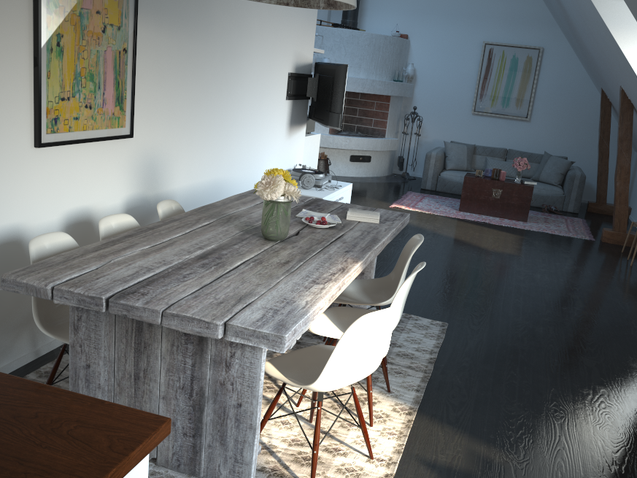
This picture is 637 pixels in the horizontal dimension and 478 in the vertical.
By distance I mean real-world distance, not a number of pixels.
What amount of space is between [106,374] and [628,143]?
6.91 metres

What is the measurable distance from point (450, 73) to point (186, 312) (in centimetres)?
968

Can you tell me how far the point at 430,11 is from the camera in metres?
10.9

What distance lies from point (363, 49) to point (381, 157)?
5.99ft

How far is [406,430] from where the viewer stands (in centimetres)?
314

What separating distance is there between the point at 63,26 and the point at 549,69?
905cm

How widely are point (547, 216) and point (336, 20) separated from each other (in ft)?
16.8

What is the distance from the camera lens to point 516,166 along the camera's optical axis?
8.58 metres

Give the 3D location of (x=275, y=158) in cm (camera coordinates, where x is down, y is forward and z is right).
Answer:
(-79, 637, -42)

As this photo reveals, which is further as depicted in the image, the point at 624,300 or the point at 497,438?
the point at 624,300

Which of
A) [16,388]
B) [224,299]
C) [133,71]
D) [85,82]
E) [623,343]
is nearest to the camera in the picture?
[16,388]

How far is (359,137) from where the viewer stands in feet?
34.8

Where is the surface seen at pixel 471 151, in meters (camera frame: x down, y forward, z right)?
(-1.42, 10.42, 2.47)

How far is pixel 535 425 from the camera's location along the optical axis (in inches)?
131

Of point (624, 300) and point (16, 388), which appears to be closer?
point (16, 388)

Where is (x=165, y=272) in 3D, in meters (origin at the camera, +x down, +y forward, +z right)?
(0.14, 2.66, -0.62)

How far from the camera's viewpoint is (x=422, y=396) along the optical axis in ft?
11.4

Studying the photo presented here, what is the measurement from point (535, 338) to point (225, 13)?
3.28 m

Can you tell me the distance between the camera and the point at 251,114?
5.64m

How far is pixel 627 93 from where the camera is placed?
7410mm

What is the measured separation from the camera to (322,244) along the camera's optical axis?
3361 mm

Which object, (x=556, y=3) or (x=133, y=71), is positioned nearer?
(x=133, y=71)

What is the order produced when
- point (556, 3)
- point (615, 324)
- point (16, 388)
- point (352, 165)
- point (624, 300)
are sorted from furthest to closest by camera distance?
point (352, 165)
point (556, 3)
point (624, 300)
point (615, 324)
point (16, 388)
